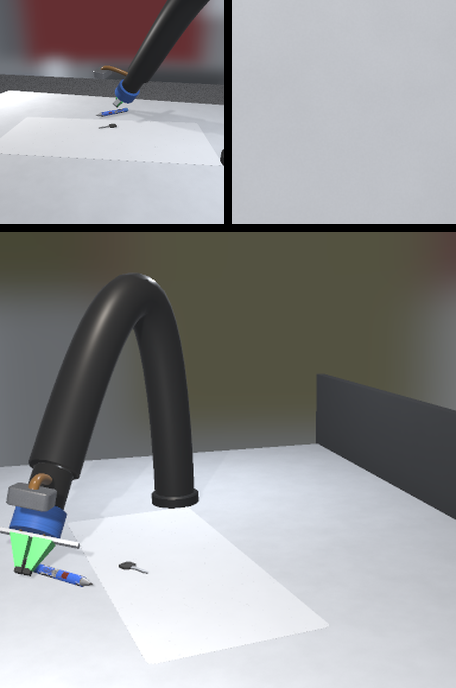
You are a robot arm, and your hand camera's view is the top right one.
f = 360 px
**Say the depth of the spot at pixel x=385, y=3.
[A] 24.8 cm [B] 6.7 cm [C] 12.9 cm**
C

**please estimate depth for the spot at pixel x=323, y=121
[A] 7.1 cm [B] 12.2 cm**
B

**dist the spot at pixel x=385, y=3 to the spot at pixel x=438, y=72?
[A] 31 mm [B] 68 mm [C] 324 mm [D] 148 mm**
A

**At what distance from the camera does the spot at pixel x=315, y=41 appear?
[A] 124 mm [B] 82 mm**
A

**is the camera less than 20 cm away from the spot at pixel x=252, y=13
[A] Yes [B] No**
A

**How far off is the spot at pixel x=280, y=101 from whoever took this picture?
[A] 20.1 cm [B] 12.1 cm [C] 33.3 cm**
B

